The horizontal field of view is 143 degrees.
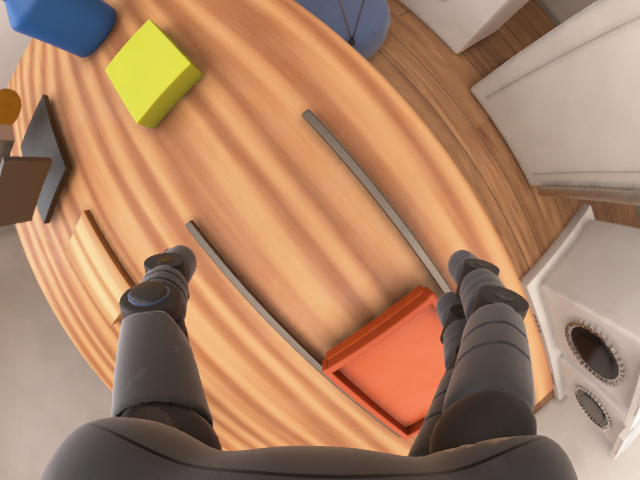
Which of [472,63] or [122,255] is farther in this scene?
[472,63]

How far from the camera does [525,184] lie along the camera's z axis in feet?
3.349

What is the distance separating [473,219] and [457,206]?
0.085ft

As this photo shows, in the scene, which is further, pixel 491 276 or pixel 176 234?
pixel 176 234

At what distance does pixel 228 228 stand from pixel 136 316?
20.0 centimetres

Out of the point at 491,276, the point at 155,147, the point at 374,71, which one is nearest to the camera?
the point at 491,276

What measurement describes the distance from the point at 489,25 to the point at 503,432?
1363mm

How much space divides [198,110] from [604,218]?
2.296m

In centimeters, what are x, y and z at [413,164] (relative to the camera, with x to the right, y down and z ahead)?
(9.6, -7.7, 24.2)

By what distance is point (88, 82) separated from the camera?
23.3 centimetres

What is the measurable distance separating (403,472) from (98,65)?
1.707 ft

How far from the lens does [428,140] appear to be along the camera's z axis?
0.237 m

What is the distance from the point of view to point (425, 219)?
251 mm

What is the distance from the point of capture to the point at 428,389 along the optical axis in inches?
10.17

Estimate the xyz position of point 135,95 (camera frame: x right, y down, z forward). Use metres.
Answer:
(-0.211, -0.165, 0.206)

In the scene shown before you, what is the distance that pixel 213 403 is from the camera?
12.32 inches

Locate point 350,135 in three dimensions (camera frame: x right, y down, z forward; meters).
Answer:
(0.031, -0.105, 0.241)

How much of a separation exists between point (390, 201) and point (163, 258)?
209mm

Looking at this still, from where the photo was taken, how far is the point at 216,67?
231mm

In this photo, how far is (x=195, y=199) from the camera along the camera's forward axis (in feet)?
0.851

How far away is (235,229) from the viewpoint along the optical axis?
26.3cm

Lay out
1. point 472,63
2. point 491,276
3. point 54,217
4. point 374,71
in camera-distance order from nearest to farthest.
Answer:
point 491,276 → point 374,71 → point 54,217 → point 472,63

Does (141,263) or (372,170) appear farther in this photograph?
(141,263)
